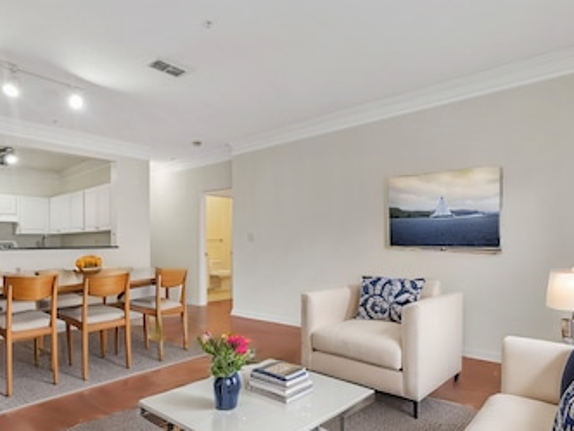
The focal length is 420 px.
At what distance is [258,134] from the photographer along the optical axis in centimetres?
557

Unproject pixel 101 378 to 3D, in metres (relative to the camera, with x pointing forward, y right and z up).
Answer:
(3.13, -1.49, -1.30)

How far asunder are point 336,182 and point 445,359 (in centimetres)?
245

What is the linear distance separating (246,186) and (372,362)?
142 inches

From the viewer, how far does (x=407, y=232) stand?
4252mm

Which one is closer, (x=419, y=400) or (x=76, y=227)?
(x=419, y=400)

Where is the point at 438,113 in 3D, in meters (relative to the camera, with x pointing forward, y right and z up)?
(4.15, 1.40, 0.94)

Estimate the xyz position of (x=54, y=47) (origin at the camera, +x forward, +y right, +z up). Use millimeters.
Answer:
(3068, -1728, 1220)

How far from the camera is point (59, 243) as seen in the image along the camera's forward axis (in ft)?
25.7

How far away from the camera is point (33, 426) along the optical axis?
7.61ft

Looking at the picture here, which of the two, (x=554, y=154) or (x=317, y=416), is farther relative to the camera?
(x=554, y=154)

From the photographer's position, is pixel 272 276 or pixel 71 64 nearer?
pixel 71 64

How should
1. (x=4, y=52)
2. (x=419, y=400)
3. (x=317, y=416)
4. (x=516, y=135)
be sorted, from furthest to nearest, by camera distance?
(x=516, y=135) → (x=4, y=52) → (x=419, y=400) → (x=317, y=416)

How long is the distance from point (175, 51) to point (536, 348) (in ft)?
9.94

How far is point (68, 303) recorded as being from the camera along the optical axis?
412 cm

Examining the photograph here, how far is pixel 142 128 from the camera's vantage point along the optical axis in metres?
5.22

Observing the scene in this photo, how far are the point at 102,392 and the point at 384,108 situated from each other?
3.70 meters

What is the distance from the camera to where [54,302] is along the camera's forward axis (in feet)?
9.81

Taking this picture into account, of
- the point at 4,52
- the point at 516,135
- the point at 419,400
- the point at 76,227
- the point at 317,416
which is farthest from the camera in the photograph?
the point at 76,227

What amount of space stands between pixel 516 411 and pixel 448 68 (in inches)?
111

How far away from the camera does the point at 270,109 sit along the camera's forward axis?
4.68 metres

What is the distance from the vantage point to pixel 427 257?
4.14 m

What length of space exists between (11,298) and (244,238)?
3.36 meters
